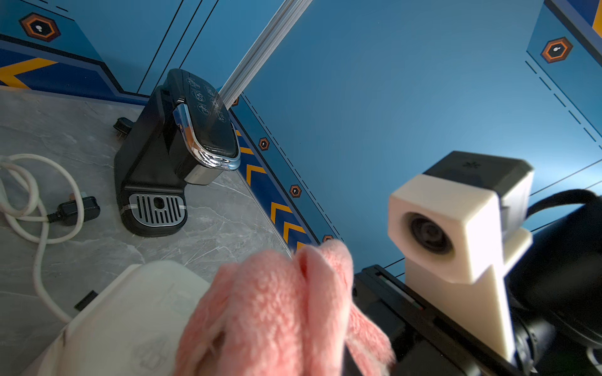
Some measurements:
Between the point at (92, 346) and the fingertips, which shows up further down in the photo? The point at (92, 346).
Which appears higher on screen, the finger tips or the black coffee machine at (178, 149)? The black coffee machine at (178, 149).
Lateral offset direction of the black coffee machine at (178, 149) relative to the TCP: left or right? Left.
